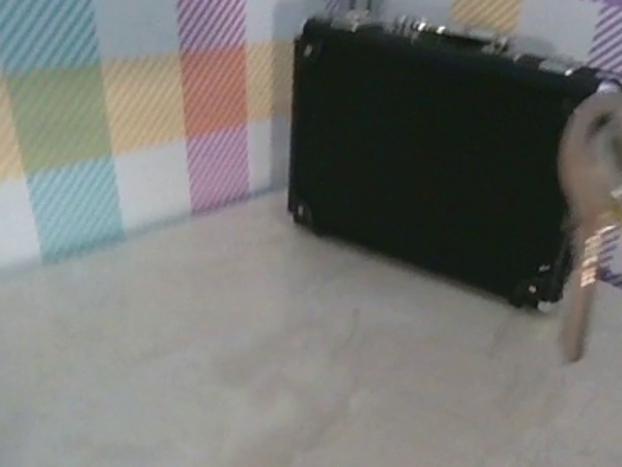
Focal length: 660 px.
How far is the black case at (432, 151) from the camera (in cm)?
59.3
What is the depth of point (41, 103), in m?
0.569
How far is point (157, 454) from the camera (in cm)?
42.6
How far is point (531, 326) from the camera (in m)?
0.602
